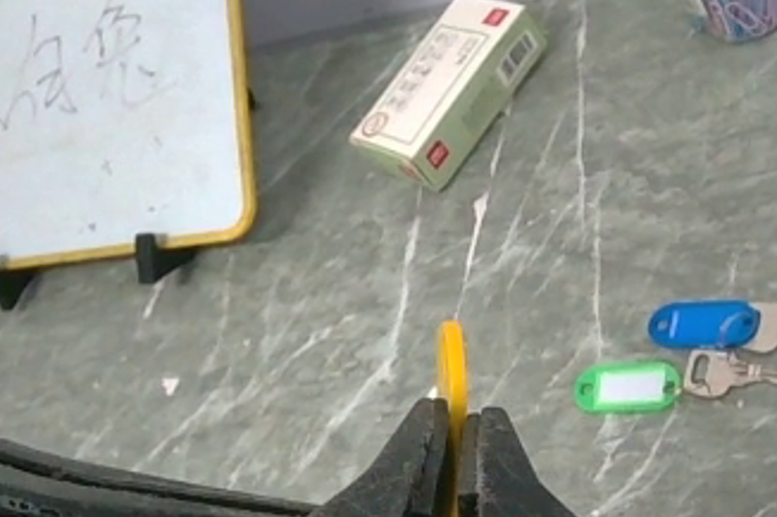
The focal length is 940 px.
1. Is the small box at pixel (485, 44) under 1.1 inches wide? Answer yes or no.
no
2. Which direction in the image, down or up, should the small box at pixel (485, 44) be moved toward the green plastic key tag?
down
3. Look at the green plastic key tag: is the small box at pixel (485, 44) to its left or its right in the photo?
left
